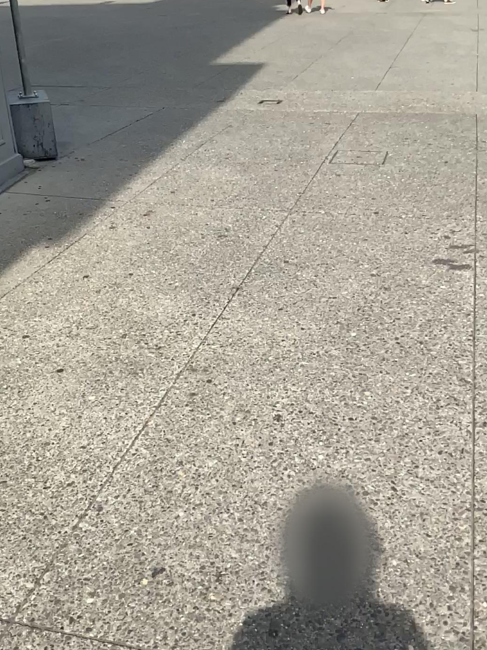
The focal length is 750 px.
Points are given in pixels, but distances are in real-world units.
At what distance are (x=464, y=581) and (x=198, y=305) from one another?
1.92m

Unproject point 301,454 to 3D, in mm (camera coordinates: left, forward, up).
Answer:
(-192, 2492, -429)

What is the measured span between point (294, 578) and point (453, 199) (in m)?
3.27

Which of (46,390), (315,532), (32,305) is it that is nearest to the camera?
(315,532)

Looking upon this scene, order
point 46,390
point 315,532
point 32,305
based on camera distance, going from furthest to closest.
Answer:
point 32,305
point 46,390
point 315,532

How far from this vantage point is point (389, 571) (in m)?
2.01

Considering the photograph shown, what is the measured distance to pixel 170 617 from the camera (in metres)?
1.89

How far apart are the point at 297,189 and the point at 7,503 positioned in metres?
3.22

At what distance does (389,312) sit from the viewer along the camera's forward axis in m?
3.39

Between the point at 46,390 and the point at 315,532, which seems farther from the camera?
the point at 46,390

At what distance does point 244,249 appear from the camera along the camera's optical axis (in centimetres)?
414

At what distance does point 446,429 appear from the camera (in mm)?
2572

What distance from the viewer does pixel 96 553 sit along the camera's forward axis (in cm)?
210

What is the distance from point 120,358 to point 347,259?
1.43 metres

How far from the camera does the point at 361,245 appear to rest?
162 inches

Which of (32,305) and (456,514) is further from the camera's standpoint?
(32,305)

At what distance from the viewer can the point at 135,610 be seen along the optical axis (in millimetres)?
1917

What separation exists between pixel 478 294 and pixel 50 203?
2868 mm

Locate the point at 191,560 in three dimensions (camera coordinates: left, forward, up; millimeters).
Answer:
(143, 2071, -650)

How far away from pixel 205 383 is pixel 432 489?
0.99 meters

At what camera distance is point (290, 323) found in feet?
11.0

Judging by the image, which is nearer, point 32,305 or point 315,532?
point 315,532

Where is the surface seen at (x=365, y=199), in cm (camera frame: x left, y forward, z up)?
(-77, 475, 79)
